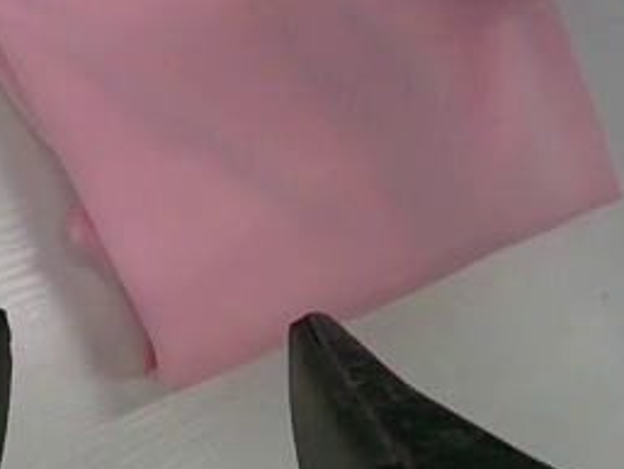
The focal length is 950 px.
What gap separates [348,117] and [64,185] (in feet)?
0.363

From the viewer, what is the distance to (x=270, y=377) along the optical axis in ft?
1.209

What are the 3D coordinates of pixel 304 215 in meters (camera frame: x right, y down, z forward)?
(-0.003, -0.007, 0.354)

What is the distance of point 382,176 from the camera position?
1.203 feet

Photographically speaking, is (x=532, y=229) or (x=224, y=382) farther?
(x=532, y=229)

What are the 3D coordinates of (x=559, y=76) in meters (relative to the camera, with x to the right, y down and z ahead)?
(0.105, -0.068, 0.425)

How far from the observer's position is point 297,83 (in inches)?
14.43

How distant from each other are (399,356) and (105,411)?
0.126 m

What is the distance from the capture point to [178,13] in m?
0.352

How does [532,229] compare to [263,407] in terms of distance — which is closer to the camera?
[263,407]

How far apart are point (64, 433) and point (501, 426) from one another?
18.8cm

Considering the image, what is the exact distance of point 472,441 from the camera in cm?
9.4

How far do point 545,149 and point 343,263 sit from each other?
0.112 meters

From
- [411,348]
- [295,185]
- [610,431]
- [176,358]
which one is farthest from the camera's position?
[610,431]

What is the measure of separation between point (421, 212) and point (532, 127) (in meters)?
0.072

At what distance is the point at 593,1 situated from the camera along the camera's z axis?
490mm

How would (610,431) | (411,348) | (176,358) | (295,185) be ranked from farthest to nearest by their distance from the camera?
(610,431) → (411,348) → (295,185) → (176,358)

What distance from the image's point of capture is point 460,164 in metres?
0.385

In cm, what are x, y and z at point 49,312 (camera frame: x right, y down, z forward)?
(-9.4, 2.8, 33.3)

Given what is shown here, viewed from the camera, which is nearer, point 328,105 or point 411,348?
point 328,105

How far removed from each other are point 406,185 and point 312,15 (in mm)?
78

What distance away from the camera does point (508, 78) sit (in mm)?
407

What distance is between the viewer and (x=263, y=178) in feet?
1.148
